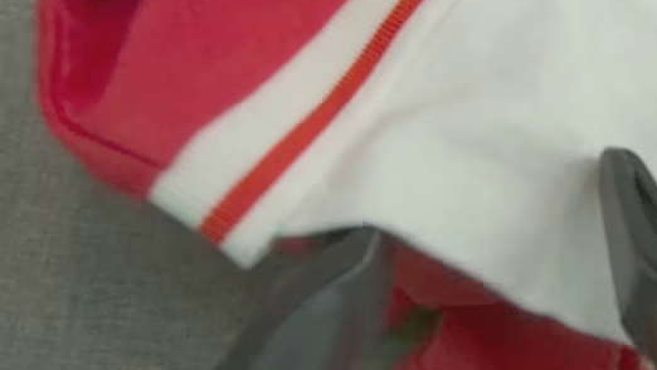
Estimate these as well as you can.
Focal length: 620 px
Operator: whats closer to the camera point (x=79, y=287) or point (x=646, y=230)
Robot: point (x=646, y=230)
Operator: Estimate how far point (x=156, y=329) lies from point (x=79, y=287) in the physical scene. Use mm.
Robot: approximately 16 millimeters
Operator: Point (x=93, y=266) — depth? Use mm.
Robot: approximately 135 millimeters
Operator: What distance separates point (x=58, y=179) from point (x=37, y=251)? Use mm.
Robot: approximately 16 millimeters
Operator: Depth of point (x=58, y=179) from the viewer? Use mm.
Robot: approximately 141 millimeters
